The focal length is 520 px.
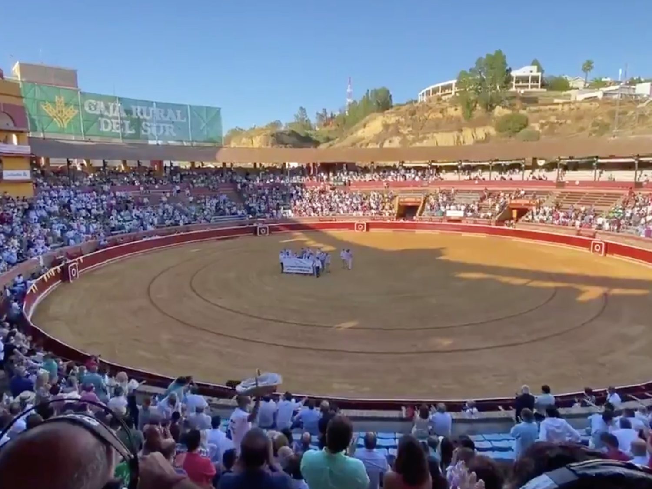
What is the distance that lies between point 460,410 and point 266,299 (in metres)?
11.4

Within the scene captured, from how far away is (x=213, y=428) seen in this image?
696 centimetres

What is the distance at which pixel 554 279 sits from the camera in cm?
2252

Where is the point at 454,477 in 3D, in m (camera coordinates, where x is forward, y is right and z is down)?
(3.95, 0.98, 1.78)

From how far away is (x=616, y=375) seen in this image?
1254 centimetres

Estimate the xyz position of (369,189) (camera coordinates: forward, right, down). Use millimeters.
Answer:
(48531, 4063, -5145)

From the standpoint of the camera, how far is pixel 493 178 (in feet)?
151

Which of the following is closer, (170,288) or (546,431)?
(546,431)

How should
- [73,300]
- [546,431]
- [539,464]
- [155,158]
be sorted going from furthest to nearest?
[155,158] > [73,300] > [546,431] > [539,464]

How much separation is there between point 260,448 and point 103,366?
1058 cm

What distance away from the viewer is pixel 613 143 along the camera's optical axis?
38.9m

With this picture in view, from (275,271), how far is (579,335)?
14025mm

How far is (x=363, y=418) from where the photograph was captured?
352 inches

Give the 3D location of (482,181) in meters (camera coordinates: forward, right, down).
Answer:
(45.47, 13.75, -5.59)

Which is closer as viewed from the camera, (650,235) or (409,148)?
(650,235)

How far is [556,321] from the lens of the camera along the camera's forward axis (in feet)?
54.7

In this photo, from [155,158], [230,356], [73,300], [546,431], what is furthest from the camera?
[155,158]

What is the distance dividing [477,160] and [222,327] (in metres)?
34.8

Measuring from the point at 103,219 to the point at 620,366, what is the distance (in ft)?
102

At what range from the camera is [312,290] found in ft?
70.3

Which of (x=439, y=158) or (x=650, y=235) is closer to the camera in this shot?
(x=650, y=235)

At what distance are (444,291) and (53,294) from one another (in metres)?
16.0

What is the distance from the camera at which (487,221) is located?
38.8 metres
